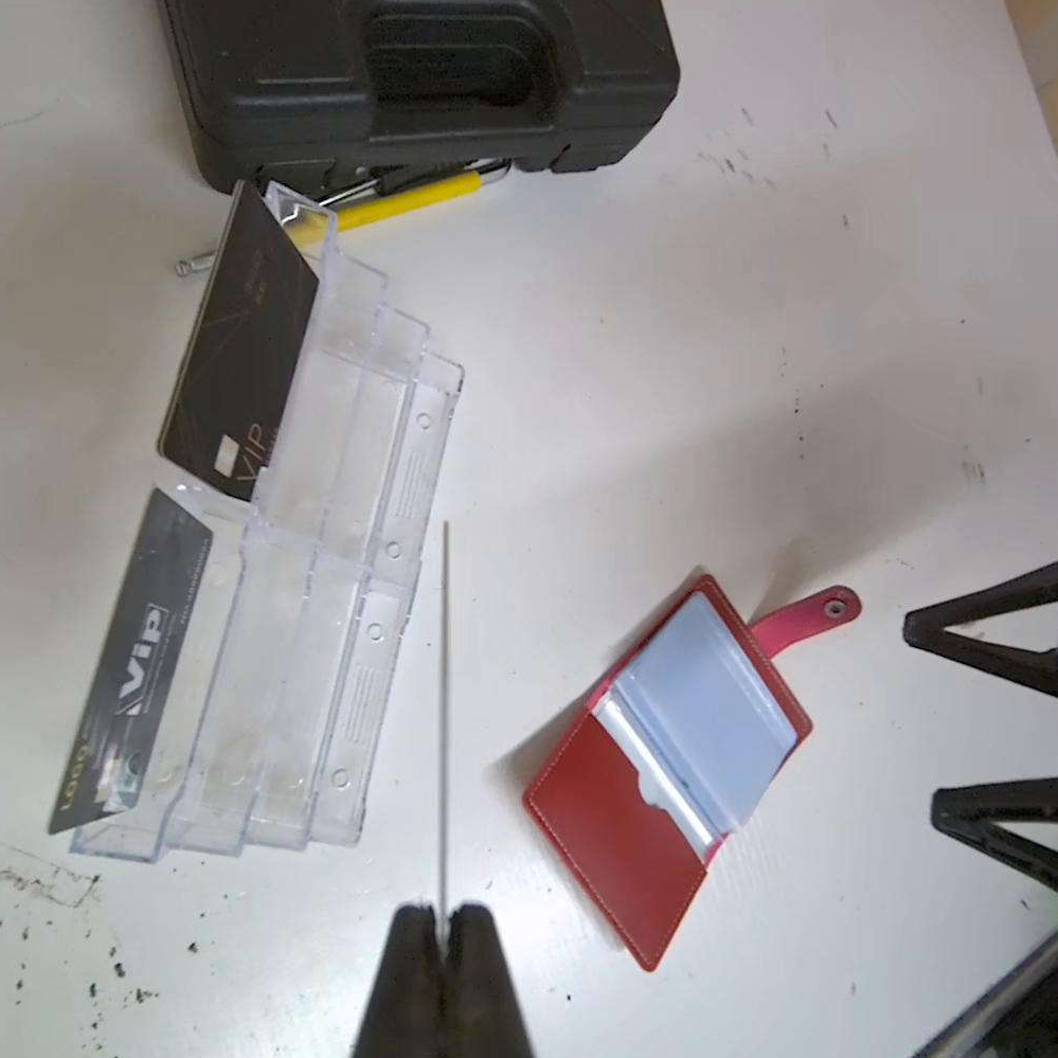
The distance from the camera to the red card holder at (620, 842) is 0.342 metres.
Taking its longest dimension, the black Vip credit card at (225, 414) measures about 0.085 metres.
